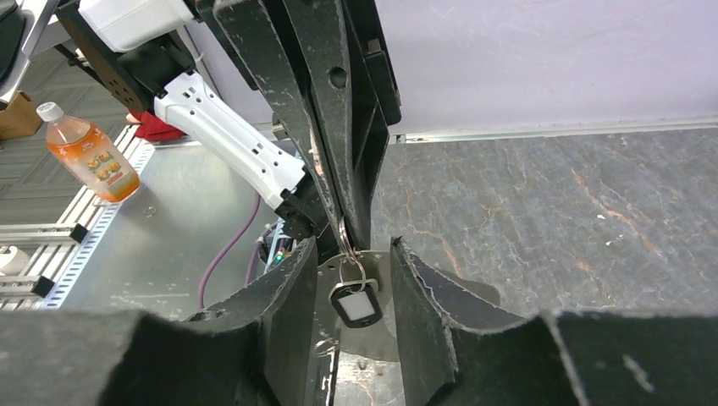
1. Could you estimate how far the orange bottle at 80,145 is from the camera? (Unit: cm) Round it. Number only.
61
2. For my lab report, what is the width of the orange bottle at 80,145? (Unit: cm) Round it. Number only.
8
